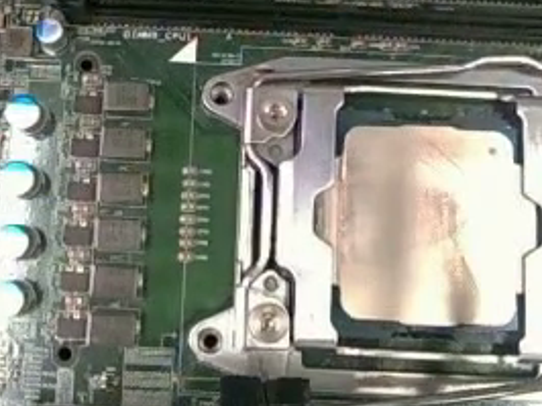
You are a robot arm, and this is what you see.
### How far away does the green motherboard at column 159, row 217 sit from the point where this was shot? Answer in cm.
18 cm

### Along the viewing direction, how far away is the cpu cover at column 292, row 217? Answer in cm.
18 cm

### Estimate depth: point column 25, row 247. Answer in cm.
18 cm

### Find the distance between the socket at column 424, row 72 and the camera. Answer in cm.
19 cm

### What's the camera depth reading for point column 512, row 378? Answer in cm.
19 cm

